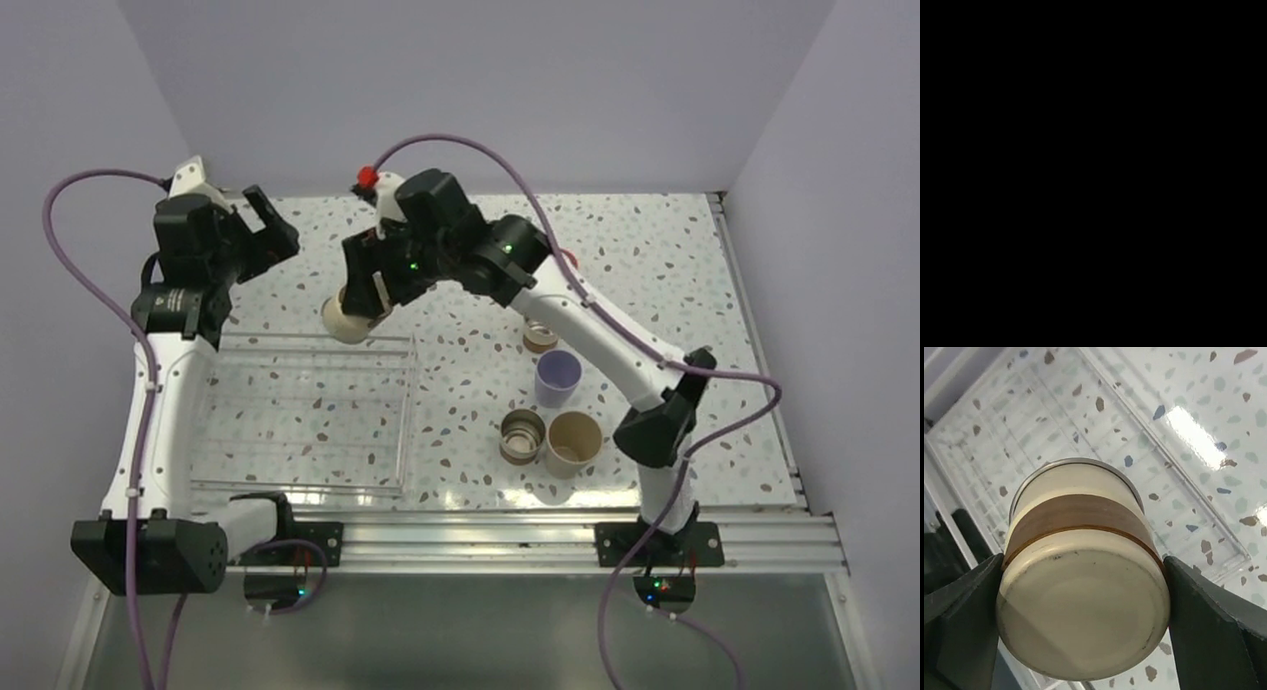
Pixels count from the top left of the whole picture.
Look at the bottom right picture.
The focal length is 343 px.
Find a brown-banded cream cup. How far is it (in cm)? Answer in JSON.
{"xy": [1082, 571], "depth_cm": 11.3}
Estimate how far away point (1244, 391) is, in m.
0.40
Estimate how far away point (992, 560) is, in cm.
13.6
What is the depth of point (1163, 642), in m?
0.43
